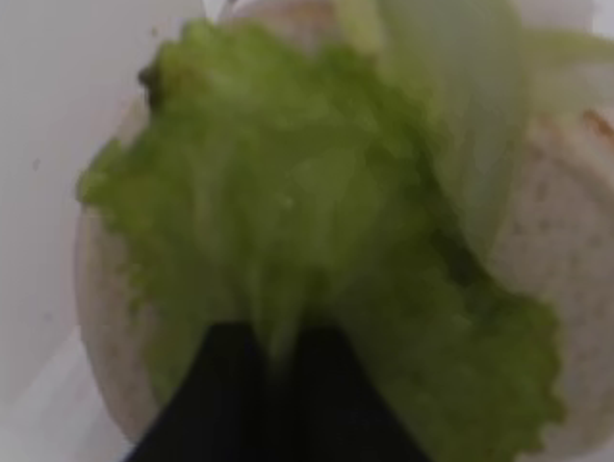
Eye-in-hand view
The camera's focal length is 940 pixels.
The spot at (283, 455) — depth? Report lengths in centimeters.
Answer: 10.3 cm.
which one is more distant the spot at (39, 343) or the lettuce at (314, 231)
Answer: The spot at (39, 343).
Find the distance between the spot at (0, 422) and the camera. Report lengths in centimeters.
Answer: 18.0 cm.
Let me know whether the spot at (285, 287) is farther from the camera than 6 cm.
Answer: Yes.
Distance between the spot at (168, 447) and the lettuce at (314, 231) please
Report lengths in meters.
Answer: 0.045 m.
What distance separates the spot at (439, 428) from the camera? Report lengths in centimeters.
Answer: 14.0 cm.
